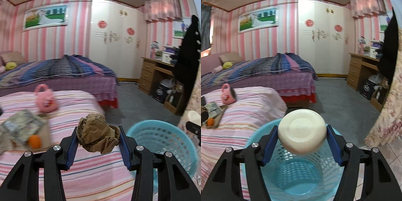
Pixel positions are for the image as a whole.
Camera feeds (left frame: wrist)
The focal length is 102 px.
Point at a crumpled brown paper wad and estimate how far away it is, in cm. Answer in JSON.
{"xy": [97, 135], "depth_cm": 9.5}
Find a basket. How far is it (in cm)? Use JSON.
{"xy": [168, 141], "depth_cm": 30.0}
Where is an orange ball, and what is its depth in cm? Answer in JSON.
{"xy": [34, 141], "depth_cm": 19.6}
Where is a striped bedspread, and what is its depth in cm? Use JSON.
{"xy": [81, 180], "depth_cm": 15.0}
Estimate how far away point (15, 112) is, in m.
0.30
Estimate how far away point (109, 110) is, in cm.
131.2
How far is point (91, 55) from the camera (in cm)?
208.3
